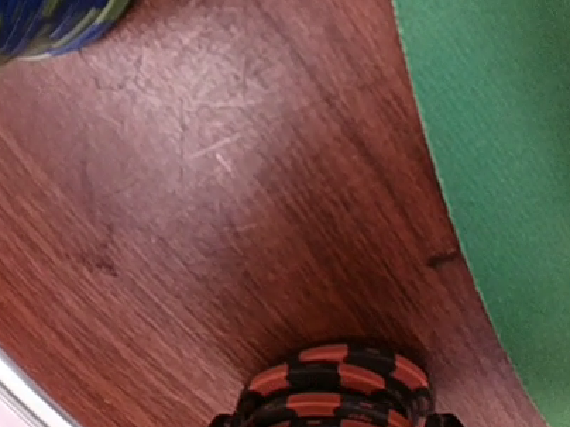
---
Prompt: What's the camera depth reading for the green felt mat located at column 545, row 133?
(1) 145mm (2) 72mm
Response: (2) 72mm

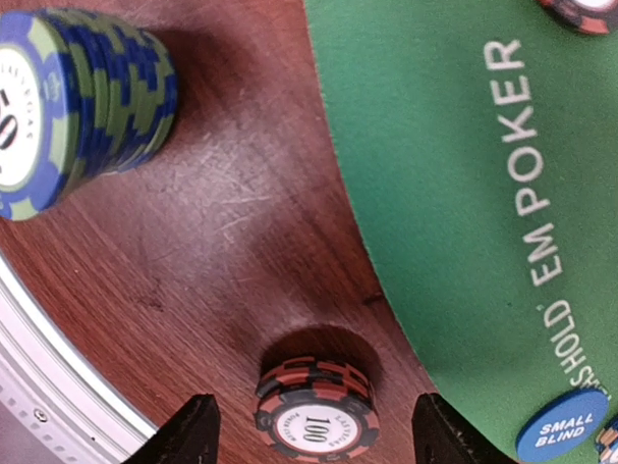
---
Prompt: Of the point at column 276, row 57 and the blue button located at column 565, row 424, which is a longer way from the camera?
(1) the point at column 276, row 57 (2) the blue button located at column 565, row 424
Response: (2) the blue button located at column 565, row 424

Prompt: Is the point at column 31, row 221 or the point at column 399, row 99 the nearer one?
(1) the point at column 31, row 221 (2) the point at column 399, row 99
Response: (2) the point at column 399, row 99

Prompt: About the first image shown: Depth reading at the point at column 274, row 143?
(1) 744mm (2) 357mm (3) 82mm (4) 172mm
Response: (3) 82mm

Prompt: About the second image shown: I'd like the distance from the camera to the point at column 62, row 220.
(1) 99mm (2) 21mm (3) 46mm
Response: (1) 99mm

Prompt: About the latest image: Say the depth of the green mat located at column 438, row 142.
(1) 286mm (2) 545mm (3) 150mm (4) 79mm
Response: (4) 79mm

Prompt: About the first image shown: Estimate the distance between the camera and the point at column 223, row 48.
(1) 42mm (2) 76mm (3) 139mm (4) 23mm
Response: (2) 76mm

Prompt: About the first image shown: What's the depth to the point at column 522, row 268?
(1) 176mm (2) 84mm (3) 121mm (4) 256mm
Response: (2) 84mm

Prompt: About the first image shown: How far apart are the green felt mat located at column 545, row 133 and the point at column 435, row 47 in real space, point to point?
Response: 24mm

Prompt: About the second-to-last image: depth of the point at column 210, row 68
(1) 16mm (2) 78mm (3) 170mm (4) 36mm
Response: (2) 78mm

